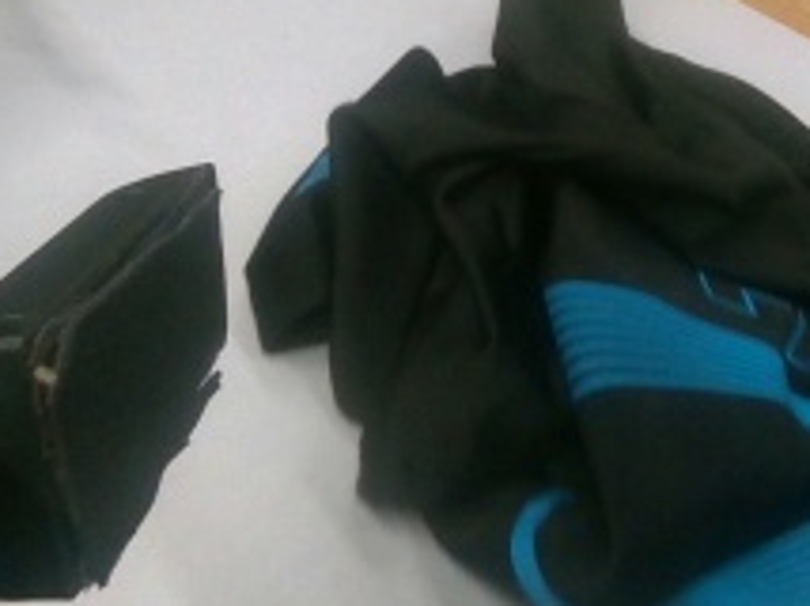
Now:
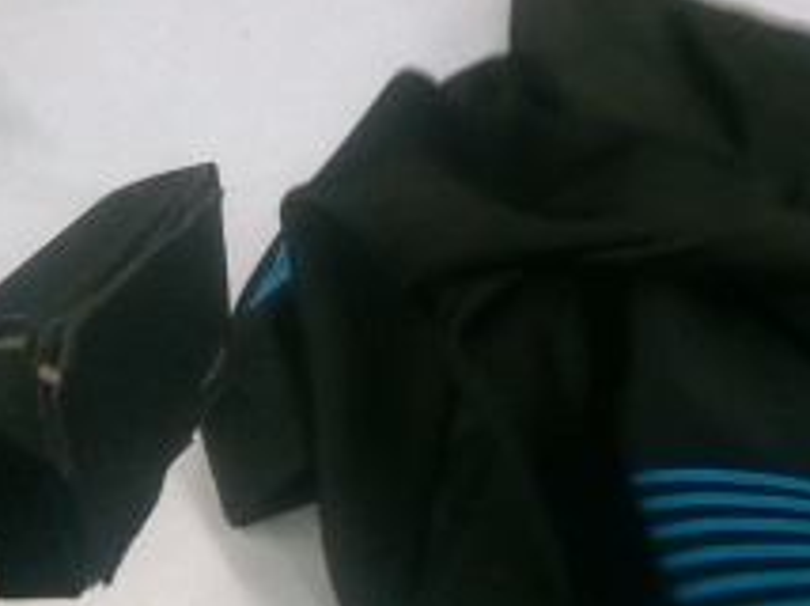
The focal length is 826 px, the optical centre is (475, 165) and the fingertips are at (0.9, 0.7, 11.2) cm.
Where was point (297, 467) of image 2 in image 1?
[318, 300]
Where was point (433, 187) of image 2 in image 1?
[431, 114]
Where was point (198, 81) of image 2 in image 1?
[247, 67]
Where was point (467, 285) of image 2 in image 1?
[448, 176]
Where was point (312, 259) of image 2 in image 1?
[346, 155]
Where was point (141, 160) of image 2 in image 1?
[201, 118]
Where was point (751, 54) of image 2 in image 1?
[667, 78]
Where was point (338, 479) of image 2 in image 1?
[347, 311]
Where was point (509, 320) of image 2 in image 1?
[473, 201]
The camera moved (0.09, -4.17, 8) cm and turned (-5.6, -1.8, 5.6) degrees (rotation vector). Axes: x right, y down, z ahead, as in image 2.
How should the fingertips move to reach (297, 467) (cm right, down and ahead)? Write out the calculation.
Match in image 1: (318, 300)
Lens distortion: small
Without the rotation = (318, 300) rotated by (5.6, 1.8, -5.6) degrees = (356, 231)
Shift in y = 231 - 467 = -236 px
Pixels from centre = 231 - 165 = 66 px
Depth = (focal length * move down - pixels from centre * move ahead) / shift = (826 * (-4.17) - 66 * 8) / (-236) = (-3444.42 - 528) / (-236) = -3972.42 / (-236) = 16.8 cm
Right of the camera = (x - centre x) * depth / focal length = (297 - 475) * 16.8 / 826 = -3.6 cm
Down from the camera = (y - centre y) * depth / focal length = (467 - 165) * 16.8 / 826 = 6.1 cm
Offset = (right, down, depth) - fingertips = (-3.6, 6.1, 16.8) - (0.9, 0.7, 11.2) = (-4.5, 5.4, 5.6) cm
Between the fingers? no
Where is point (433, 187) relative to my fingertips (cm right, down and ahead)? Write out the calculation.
Match in image 1: (431, 114)
Lens distortion: small
Without the rotation = (431, 114) rotated by (5.6, 1.8, -5.6) degrees = (448, 36)
Shift in y = 36 - 187 = -151 px
Pixels from centre = 36 - 165 = -129 px
Depth = (focal length * move down - pixels from centre * move ahead) / shift = (826 * (-4.17) - (-129) * 8) / (-151) = (-3444.42 - (-1032)) / (-151) = -2412.42 / (-151) = 16.0 cm
Right of the camera = (x - centre x) * depth / focal length = (433 - 475) * 16.0 / 826 = -0.8 cm
Down from the camera = (y - centre y) * depth / focal length = (187 - 165) * 16.0 / 826 = 0.4 cm
Offset = (right, down, depth) - fingertips = (-0.8, 0.4, 16.0) - (0.9, 0.7, 11.2) = (-1.7, -0.3, 4.8) cm
Between the fingers? no
